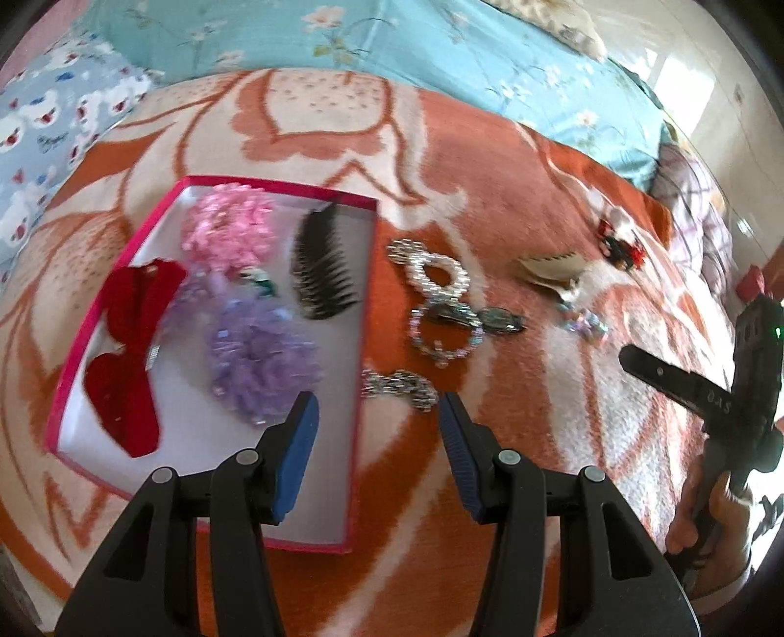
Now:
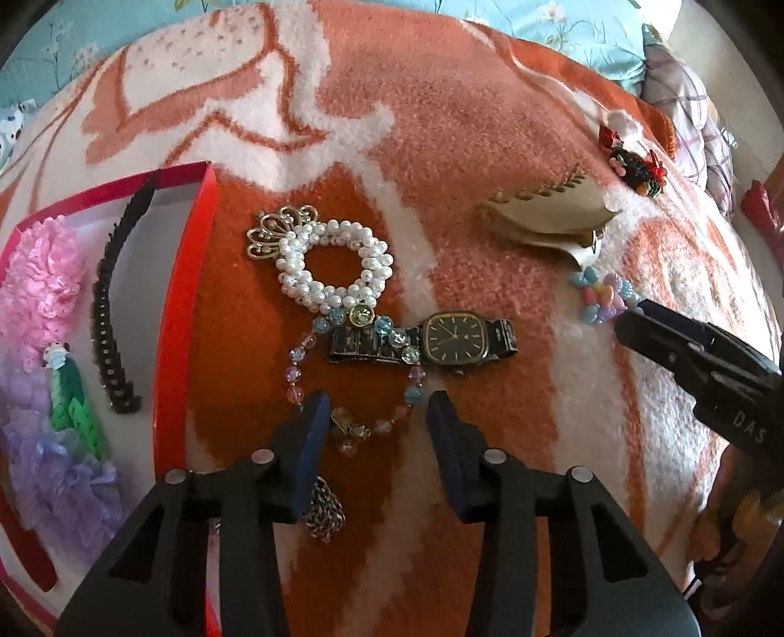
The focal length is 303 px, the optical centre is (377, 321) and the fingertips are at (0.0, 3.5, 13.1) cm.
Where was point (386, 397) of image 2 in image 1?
[461, 341]
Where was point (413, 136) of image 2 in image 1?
[478, 214]
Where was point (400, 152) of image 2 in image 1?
[470, 223]
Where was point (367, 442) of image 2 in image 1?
[453, 360]
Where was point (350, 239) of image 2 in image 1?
[445, 265]
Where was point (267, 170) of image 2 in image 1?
[392, 213]
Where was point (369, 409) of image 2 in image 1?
[452, 345]
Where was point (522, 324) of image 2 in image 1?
[528, 320]
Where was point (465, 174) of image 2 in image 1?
[506, 243]
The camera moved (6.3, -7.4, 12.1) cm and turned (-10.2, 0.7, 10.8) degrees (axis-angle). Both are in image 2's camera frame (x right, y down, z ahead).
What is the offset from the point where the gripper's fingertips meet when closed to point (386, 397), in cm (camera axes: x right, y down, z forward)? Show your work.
In image 1: (461, 341)
Lens distortion: small
Corrected for the turn = (461, 341) rotated by (10.2, -0.7, -10.8) degrees = (455, 271)
Parallax in y = 271 - 397 = -126 px
Pixels from centre = 271 - 321 = -50 px
Depth = (focal length * move down - pixels from centre * move ahead) / parallax = (303 * (-7.4) - (-50) * 12.1) / (-126) = (-2242.2 - (-605)) / (-126) = -1637.2 / (-126) = 13.0 cm
Right of the camera = (x - centre x) * depth / focal length = (386 - 377) * 13.0 / 303 = 0.4 cm
Down from the camera = (y - centre y) * depth / focal length = (397 - 321) * 13.0 / 303 = 3.3 cm
Offset = (right, down, depth) - fingertips = (0.4, 3.3, 13.0) - (0.0, 3.5, 13.1) = (0.4, -0.2, -0.1) cm
Between the fingers? yes
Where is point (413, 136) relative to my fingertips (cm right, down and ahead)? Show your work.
In image 1: (478, 214)
Lens distortion: too large to triangulate
Estimated depth ~ 20.0 cm
Right of the camera ~ 2.8 cm
Down from the camera ~ -14.2 cm
Offset = (right, down, depth) - fingertips = (2.8, -14.2, 20.0) - (0.0, 3.5, 13.1) = (2.8, -17.7, 6.9) cm
Between the fingers? no
